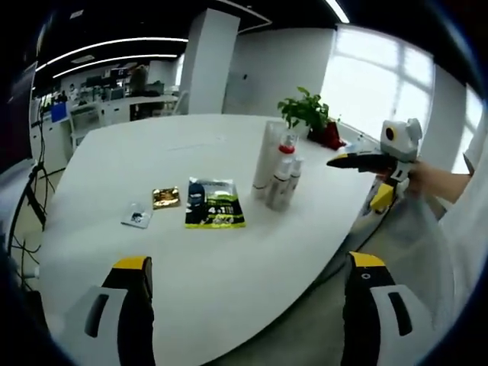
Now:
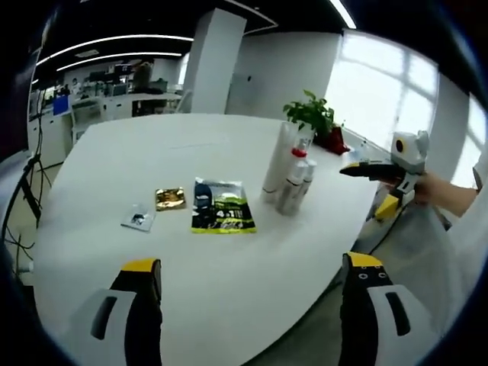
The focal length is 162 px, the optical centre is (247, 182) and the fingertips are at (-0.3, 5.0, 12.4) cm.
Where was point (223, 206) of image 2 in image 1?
[215, 203]
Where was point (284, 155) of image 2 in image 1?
[270, 152]
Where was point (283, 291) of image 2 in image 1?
[271, 282]
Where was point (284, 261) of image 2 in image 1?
[273, 253]
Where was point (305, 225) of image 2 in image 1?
[296, 219]
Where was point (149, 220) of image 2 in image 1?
[146, 218]
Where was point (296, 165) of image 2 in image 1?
[282, 161]
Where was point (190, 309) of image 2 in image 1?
[182, 300]
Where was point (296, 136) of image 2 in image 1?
[282, 133]
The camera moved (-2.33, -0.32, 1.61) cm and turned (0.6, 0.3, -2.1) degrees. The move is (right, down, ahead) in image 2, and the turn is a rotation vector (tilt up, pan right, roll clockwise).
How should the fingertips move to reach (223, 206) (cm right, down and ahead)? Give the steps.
Same point in image 1: (215, 203)
Lens distortion: small
Without the rotation = (215, 203) rotated by (-0.6, -0.3, 2.1) degrees = (213, 204)
Parallax in x = 213 - 223 = -10 px
Pixels from centre = 213 - 247 = -34 px
Depth = (focal length * move right - pixels from centre * move ahead) / parallax = (162 * (-2.33) - (-34) * 1.61) / (-10) = (-377.46 - (-54.74)) / (-10) = -322.72 / (-10) = 32.3 cm
Right of the camera = (x - centre x) * depth / focal length = (223 - 247) * 32.3 / 162 = -4.8 cm
Down from the camera = (y - centre y) * depth / focal length = (206 - 182) * 32.3 / 162 = 4.8 cm
Offset = (right, down, depth) - fingertips = (-4.8, 4.8, 32.3) - (-0.3, 5.0, 12.4) = (-4.5, -0.2, 19.9) cm
Between the fingers? no
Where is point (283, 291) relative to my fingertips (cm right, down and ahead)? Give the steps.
Same point in image 1: (271, 282)
Lens distortion: too large to triangulate
Depth by eye: about 20.0 cm
Right of the camera: about 5.4 cm
Down from the camera: about 16.4 cm
Offset = (right, down, depth) - fingertips = (5.4, 16.4, 20.0) - (-0.3, 5.0, 12.4) = (5.7, 11.4, 7.6) cm
Between the fingers? no
